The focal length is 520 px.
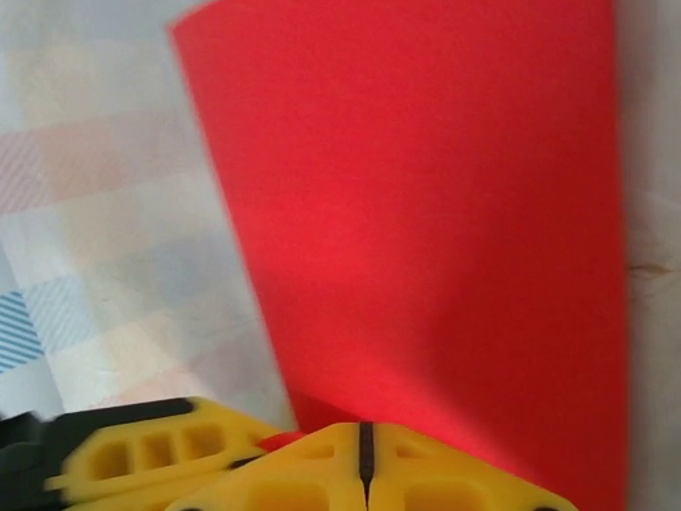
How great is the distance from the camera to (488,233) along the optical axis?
0.08 metres

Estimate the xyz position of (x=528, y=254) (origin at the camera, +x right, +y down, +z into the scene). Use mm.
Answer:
(28, 0, 77)

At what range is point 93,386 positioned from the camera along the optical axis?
414mm

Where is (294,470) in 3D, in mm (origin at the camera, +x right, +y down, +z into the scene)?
(-6, 30, 72)

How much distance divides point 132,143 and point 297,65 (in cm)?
10.7

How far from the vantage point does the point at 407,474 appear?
0.07 m

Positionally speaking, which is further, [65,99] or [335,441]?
[65,99]

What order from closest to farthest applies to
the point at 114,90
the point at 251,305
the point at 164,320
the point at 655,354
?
the point at 655,354 < the point at 251,305 < the point at 114,90 < the point at 164,320

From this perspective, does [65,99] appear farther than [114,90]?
Yes

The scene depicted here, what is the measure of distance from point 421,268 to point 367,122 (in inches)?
1.10

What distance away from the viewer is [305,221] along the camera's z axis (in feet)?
0.38

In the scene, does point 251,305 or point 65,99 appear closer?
point 251,305

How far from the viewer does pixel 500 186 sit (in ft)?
0.25

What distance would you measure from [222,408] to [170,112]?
0.290 ft

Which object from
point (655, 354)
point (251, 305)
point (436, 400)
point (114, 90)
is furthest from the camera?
point (114, 90)

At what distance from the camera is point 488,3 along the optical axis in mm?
68

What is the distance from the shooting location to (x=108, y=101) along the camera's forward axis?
7.47 inches

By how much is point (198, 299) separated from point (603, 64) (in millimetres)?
154

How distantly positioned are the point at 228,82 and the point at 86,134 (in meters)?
0.13

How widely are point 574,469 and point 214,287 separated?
12.1 centimetres

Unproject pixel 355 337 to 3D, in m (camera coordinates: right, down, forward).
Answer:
(0.004, 0.019, 0.117)

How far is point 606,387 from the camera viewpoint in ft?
0.24

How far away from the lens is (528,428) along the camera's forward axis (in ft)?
0.29
